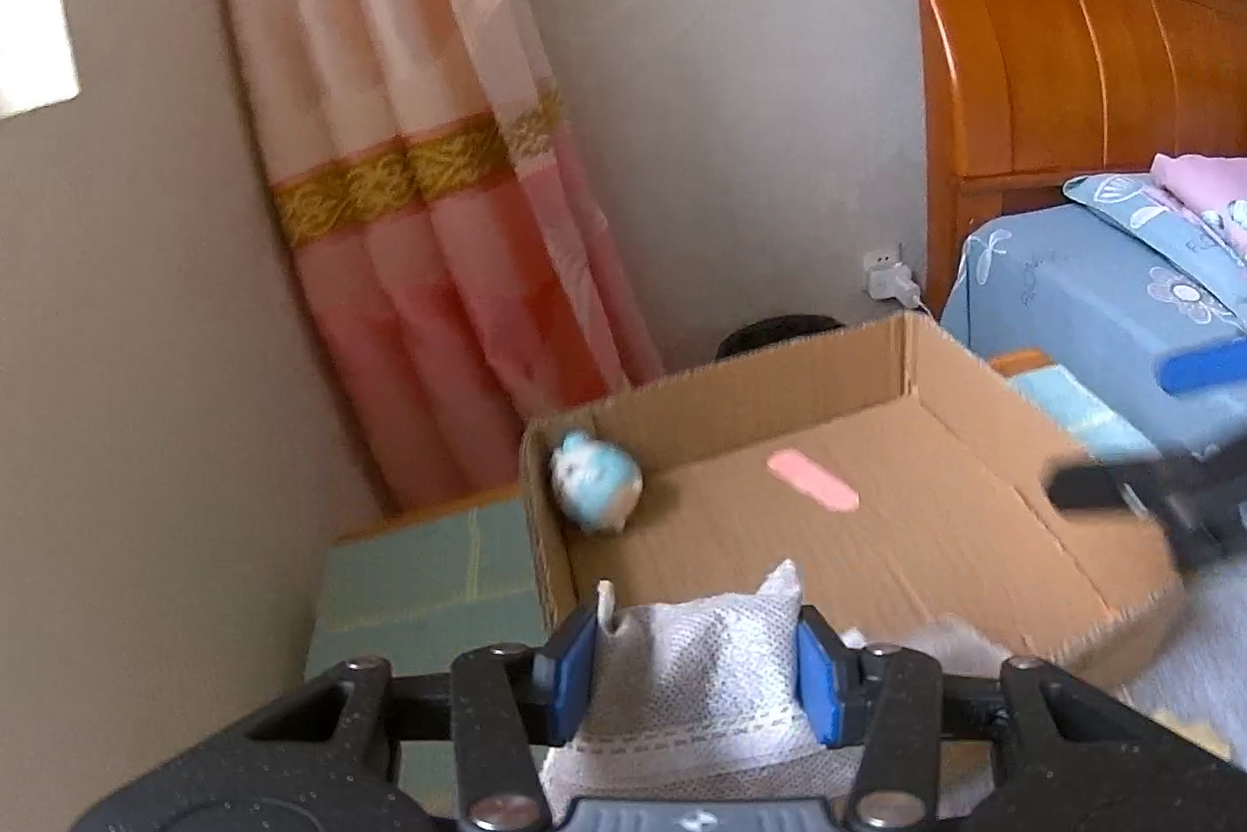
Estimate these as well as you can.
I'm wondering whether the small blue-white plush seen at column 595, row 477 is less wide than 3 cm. no
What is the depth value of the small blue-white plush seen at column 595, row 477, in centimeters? Close to 34.6 cm.
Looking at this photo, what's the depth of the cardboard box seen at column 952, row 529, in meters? Around 0.332 m.
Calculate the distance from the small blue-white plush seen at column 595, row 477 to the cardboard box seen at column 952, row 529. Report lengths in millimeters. Straight line: 193 mm.
